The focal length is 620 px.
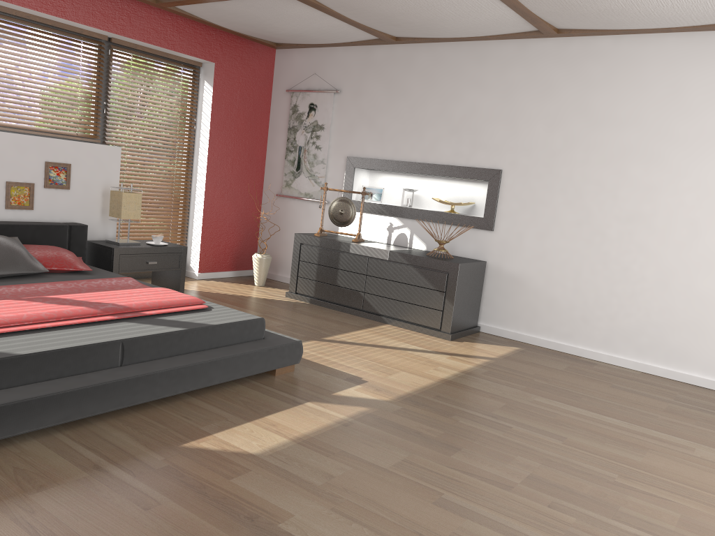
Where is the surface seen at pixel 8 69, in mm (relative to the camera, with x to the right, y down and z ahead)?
(-2629, -1497, 4667)

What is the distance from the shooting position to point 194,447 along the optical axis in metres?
2.50

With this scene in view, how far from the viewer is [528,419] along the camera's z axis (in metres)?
3.26

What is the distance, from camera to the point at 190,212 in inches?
244

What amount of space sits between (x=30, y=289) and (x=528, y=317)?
11.8 ft

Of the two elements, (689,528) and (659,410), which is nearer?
(689,528)

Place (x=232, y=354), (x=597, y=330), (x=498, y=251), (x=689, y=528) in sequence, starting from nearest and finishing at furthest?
1. (x=689, y=528)
2. (x=232, y=354)
3. (x=597, y=330)
4. (x=498, y=251)

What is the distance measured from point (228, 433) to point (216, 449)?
0.54 feet

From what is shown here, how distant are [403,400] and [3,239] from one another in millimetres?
2685

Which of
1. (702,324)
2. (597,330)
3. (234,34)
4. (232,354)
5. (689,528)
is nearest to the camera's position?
(689,528)

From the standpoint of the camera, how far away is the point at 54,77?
4.88 meters

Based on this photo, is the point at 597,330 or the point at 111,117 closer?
the point at 597,330

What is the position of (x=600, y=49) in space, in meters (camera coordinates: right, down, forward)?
(1.81, -1.63, 4.62)

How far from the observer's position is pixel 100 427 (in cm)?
259

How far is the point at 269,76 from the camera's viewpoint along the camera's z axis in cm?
649

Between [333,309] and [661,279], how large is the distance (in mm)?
2622

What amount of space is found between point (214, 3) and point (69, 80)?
4.41 feet

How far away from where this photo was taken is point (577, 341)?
15.8 ft

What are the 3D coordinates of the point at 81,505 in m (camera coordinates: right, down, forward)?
(-0.89, 0.77, 2.00)

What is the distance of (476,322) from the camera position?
521cm

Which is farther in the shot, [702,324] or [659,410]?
[702,324]

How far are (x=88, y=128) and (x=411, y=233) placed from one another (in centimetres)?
291

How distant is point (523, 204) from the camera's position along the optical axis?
5017 millimetres
